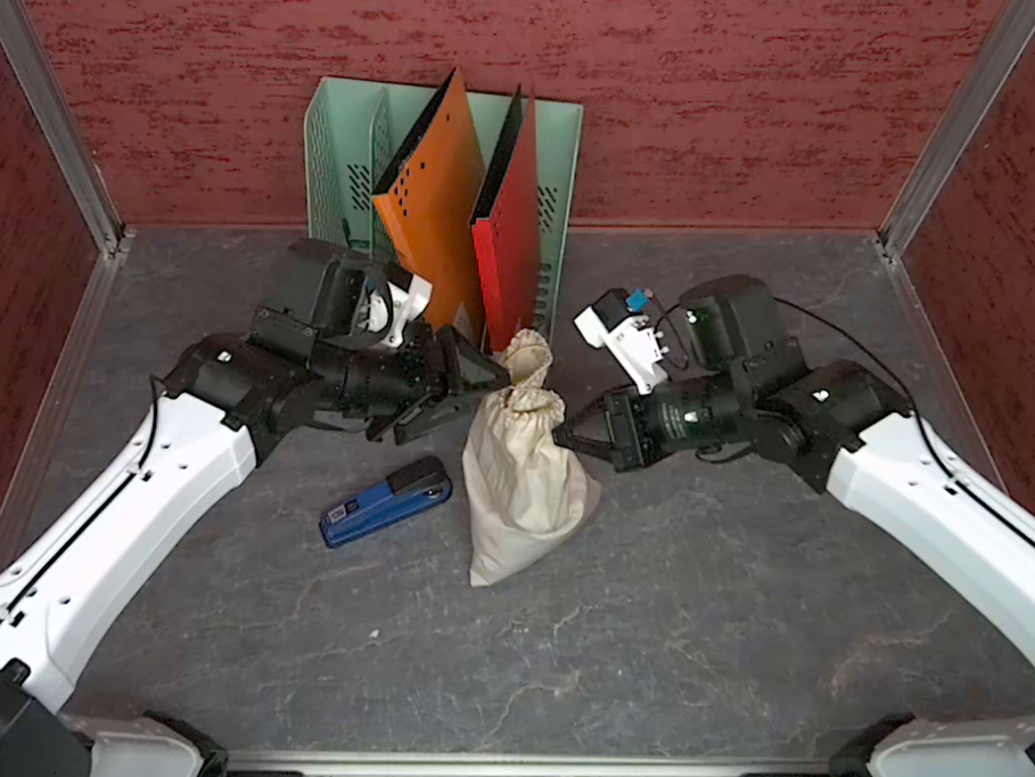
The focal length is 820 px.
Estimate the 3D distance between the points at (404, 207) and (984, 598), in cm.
59.7
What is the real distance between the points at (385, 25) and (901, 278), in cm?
85.6
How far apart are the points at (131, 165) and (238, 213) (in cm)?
16.4
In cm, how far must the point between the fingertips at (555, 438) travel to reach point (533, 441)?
2.3
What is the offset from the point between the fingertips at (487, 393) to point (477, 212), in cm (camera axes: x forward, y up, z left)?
9.1, 17.1, 0.8
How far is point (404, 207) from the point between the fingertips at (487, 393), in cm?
23.9
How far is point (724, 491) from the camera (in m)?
0.974
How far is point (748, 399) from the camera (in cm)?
59.2
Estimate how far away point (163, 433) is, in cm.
50.4
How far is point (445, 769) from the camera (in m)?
0.795
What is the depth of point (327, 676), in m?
0.837
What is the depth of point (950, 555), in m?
0.488
